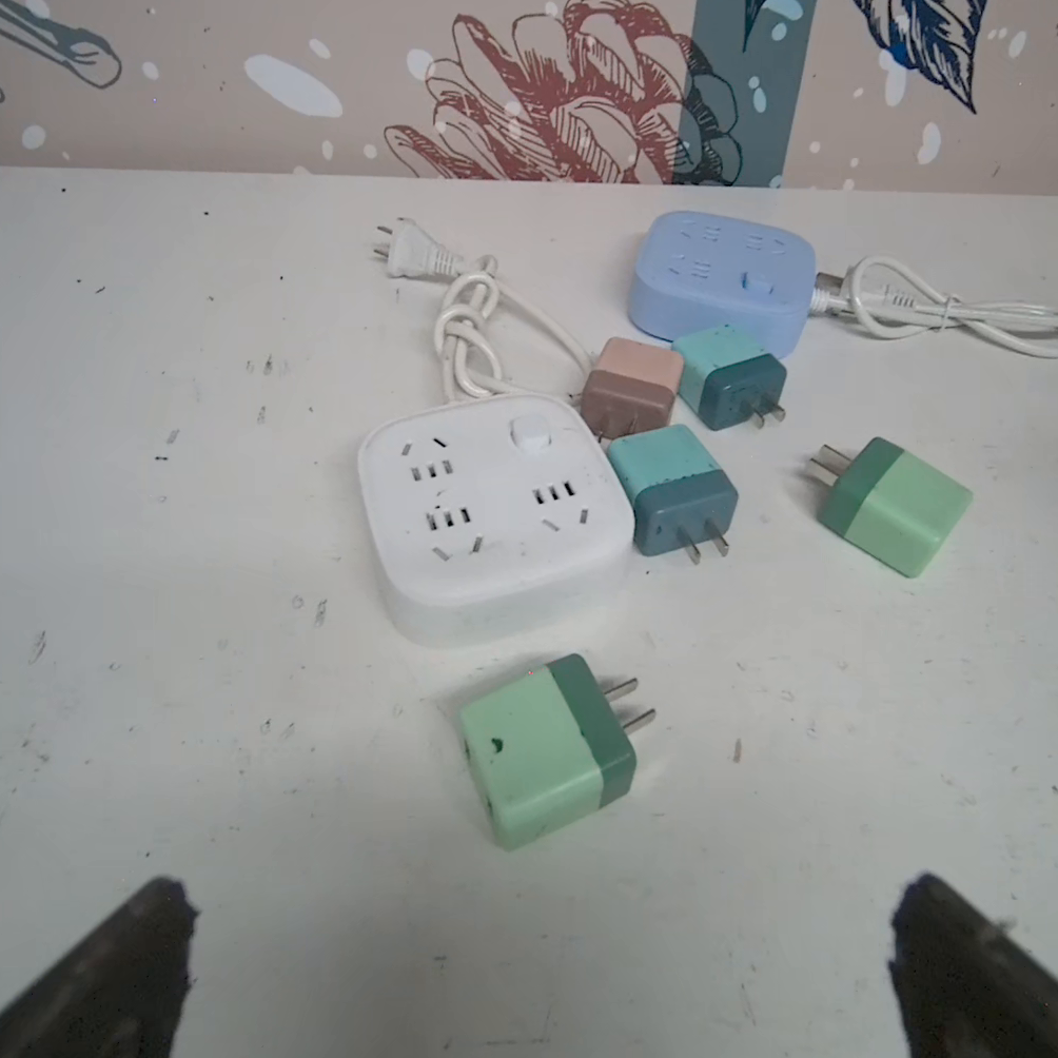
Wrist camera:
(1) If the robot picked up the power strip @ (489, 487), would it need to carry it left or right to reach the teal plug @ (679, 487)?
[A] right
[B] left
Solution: [A] right
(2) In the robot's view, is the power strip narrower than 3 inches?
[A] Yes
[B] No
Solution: [B] No
